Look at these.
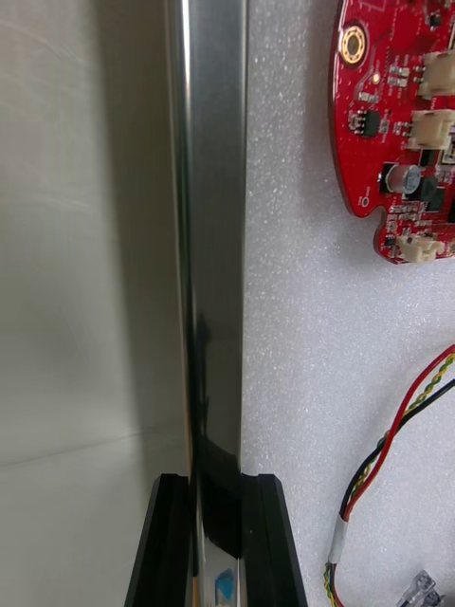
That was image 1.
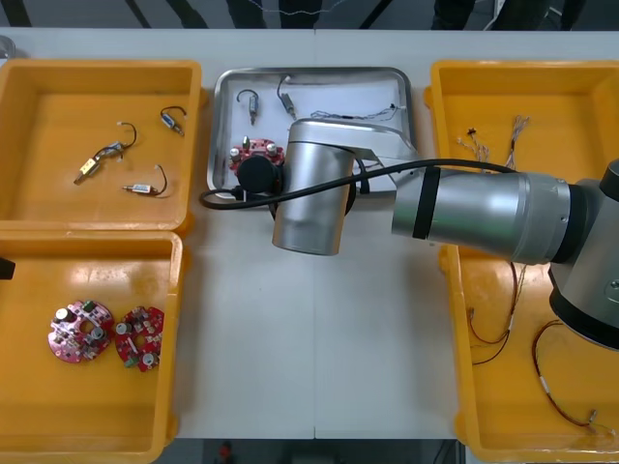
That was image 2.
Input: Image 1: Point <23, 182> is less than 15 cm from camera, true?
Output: yep
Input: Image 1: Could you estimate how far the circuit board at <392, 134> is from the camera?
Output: 10.7 cm or so.
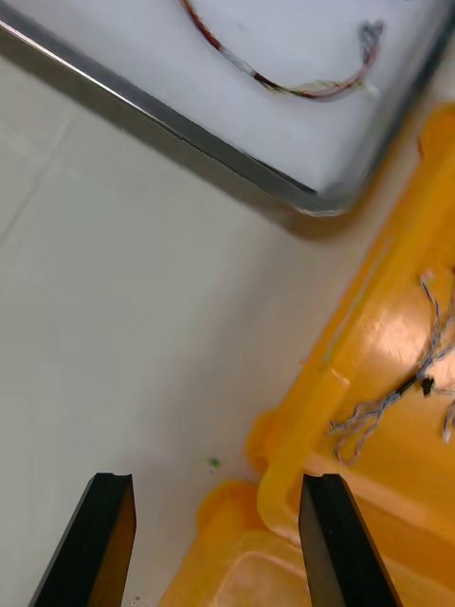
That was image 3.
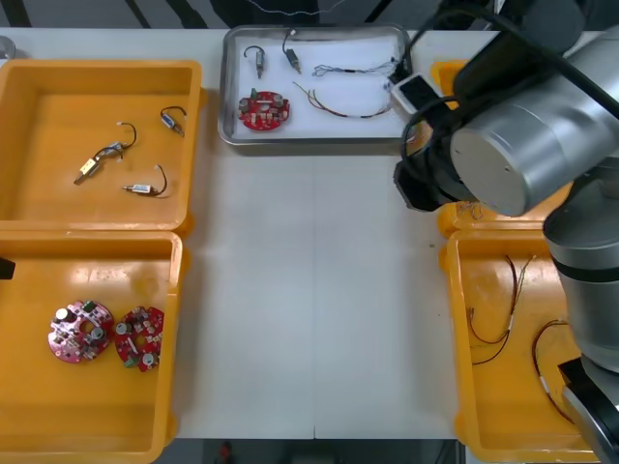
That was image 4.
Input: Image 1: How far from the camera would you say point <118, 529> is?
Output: The camera is 12.6 cm from point <118, 529>.
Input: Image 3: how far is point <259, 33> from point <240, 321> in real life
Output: Around 19.1 cm, point to point.
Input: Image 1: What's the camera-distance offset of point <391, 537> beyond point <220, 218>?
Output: It's 13.6 cm farther away.
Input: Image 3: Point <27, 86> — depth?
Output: Depth: 22.7 cm.
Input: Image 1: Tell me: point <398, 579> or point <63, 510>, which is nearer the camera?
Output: Point <63, 510> is closest.
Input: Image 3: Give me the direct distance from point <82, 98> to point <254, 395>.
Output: About 22.3 cm apart.
